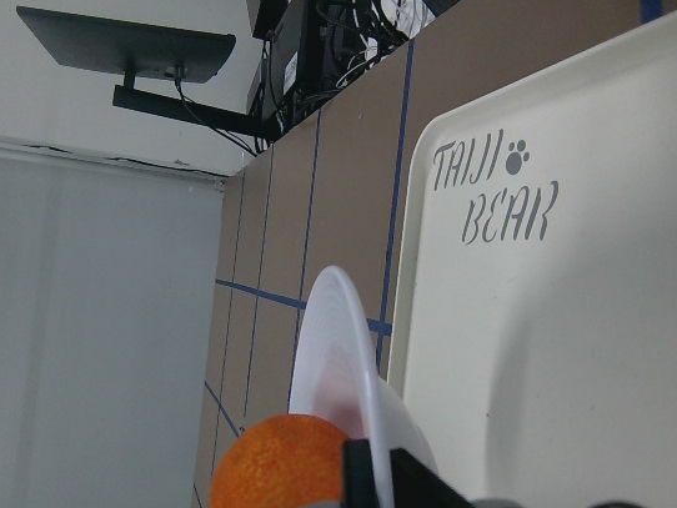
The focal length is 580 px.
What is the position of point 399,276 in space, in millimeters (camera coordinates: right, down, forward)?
(44, 16, 421)

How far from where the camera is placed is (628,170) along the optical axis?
0.821 ft

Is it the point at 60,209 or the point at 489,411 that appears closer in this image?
the point at 489,411

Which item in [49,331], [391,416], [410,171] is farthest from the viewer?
[49,331]

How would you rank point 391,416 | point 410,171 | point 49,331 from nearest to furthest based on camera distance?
point 391,416
point 410,171
point 49,331

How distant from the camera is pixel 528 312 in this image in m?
0.30

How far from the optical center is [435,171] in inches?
16.14

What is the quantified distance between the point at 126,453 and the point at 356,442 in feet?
7.59

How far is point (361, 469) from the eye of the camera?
0.14 meters

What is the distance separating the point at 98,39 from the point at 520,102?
0.87m

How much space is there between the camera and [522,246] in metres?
0.31

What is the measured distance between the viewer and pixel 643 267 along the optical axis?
0.24 metres

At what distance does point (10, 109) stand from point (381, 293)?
7.006 feet

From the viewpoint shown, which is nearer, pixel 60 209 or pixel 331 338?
pixel 331 338

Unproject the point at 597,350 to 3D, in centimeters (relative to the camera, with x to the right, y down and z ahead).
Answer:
(11.3, 4.2, 25.2)

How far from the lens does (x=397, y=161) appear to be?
1.570 ft

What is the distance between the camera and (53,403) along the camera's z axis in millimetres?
2125

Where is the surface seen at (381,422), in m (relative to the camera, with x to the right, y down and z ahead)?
(0.011, 0.042, 0.142)

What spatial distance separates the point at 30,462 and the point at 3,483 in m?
0.11

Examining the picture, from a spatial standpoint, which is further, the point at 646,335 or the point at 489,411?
the point at 489,411

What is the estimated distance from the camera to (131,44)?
3.274 feet

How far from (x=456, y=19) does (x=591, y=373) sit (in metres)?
0.27

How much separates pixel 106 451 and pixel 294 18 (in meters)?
1.85
